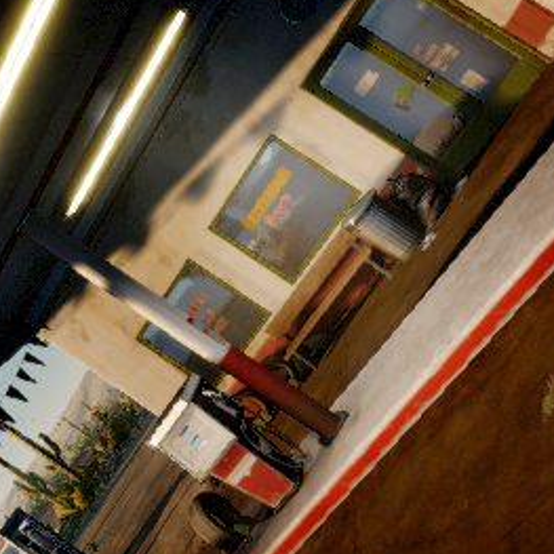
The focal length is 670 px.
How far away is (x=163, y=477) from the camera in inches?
707

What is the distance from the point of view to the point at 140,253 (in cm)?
1065

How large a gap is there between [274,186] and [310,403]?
4135mm

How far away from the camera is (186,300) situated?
10882 mm

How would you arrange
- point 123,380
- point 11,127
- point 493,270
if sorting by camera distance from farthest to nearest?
point 123,380
point 493,270
point 11,127

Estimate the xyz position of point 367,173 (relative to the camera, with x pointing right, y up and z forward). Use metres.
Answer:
(1.21, 1.48, 10.07)

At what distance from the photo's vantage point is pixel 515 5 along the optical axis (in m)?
9.35

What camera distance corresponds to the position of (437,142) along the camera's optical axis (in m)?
9.99

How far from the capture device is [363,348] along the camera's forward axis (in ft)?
29.3

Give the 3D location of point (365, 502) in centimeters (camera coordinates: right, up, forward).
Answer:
(70, -192, 602)

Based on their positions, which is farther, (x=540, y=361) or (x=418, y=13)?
(x=418, y=13)

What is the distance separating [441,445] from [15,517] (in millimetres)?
12498

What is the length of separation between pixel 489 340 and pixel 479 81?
16.5 feet

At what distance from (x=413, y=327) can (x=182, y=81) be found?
4.98 metres

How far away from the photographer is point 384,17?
956 centimetres

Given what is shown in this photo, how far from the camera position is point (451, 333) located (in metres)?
6.12

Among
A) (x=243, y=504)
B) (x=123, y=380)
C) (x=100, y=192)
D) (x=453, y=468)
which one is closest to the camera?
(x=453, y=468)

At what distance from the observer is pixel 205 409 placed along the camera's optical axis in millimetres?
6832

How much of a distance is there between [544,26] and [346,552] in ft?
23.5

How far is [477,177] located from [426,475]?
193 inches

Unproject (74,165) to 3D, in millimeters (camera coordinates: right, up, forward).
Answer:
(-2541, 1397, 8089)

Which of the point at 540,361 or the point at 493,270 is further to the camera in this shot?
the point at 493,270

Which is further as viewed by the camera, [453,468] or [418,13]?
[418,13]
